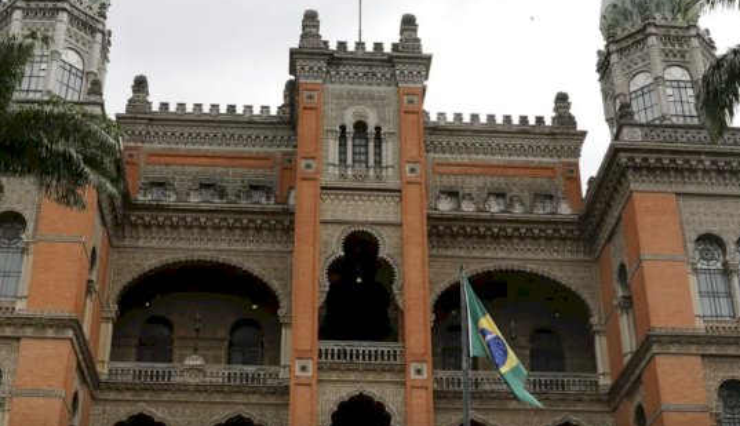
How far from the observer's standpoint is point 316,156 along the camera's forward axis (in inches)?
1374

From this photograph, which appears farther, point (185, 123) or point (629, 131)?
point (185, 123)

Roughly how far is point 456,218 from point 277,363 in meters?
7.42

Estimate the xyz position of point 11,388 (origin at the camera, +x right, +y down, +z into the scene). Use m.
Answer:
(-9.18, 4.49, 28.40)

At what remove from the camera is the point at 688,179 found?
3222 cm

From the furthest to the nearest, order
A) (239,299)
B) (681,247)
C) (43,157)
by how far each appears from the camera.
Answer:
(239,299), (681,247), (43,157)

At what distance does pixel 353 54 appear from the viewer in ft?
120

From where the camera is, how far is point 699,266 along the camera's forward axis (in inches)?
1231

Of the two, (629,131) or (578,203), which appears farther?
(578,203)

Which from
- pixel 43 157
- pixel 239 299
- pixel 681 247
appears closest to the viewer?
pixel 43 157

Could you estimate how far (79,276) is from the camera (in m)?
30.1

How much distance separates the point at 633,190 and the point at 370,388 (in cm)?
944

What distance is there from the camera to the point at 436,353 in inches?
1435

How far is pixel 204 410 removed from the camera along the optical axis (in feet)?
107

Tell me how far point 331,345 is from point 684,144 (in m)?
11.8

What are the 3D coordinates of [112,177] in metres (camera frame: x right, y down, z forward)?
(-5.99, -0.83, 25.79)

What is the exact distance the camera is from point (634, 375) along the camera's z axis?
31314mm

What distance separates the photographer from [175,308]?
36.5m

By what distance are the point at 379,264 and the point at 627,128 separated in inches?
344

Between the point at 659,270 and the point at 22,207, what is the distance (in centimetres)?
1777

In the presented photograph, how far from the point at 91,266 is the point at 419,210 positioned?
998 centimetres

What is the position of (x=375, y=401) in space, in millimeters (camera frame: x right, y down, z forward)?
(157, 5401, 31780)
